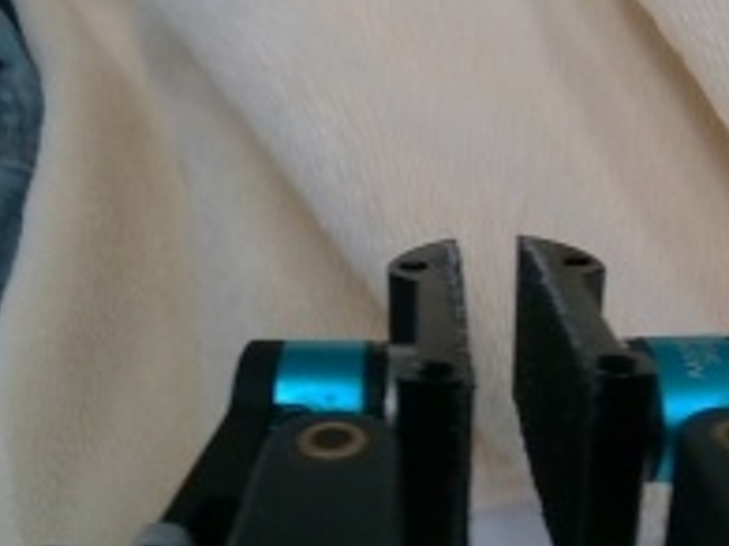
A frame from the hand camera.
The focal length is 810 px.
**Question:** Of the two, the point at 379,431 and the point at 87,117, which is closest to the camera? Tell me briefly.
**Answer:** The point at 379,431.

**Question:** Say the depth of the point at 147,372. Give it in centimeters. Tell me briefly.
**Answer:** 22.0 centimetres or so.

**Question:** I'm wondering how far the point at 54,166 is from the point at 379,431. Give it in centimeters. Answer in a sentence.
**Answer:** My estimate is 18.3 centimetres.

